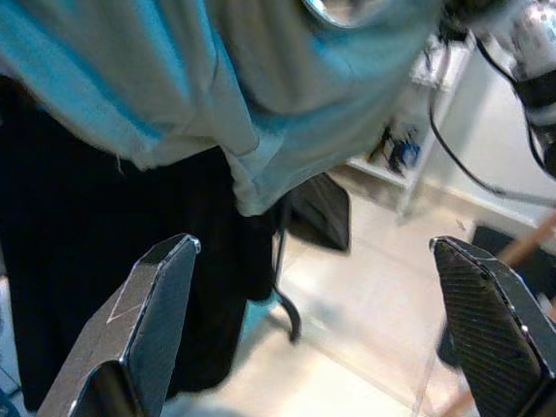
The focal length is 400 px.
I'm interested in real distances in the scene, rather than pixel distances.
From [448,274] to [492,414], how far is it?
0.130ft

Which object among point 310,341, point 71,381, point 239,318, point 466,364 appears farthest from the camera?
point 310,341

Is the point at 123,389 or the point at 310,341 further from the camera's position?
the point at 310,341

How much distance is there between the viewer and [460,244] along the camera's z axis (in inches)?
4.40

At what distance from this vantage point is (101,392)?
0.066m

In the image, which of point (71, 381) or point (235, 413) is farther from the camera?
point (235, 413)

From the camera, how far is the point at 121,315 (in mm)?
75

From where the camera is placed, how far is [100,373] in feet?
0.215

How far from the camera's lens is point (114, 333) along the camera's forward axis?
0.233 feet

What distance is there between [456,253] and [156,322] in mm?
79

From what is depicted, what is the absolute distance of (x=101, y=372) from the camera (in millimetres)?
66

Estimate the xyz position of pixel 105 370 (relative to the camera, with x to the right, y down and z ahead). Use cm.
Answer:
(-2.8, 2.6, 6.6)

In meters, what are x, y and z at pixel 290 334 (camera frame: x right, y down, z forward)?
(0.033, 0.339, 1.073)

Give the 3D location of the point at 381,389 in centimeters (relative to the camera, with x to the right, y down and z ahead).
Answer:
(26.0, 45.4, 99.6)

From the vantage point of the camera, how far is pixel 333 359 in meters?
1.042

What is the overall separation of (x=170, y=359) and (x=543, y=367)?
7.1cm

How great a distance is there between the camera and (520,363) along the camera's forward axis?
71 millimetres

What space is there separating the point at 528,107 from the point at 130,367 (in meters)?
0.415

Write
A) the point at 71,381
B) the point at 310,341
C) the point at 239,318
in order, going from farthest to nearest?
the point at 310,341
the point at 239,318
the point at 71,381

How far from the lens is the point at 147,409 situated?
0.240 ft
